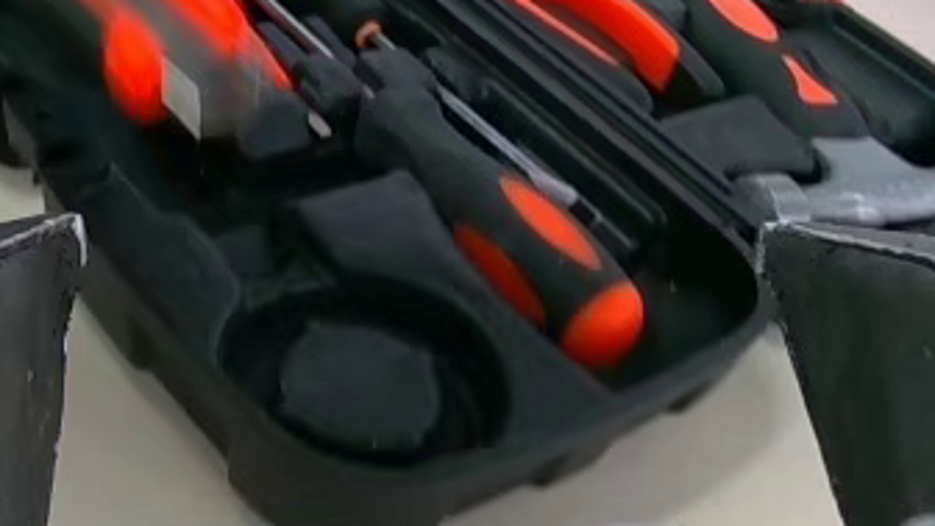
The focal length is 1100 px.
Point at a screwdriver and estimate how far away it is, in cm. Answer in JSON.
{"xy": [521, 240], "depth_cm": 24.8}
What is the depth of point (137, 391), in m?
0.231
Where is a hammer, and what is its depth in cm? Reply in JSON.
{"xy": [869, 185], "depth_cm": 31.2}
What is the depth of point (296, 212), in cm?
25.4
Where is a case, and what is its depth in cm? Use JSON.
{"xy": [282, 274], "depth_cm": 24.5}
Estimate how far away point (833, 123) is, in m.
0.333
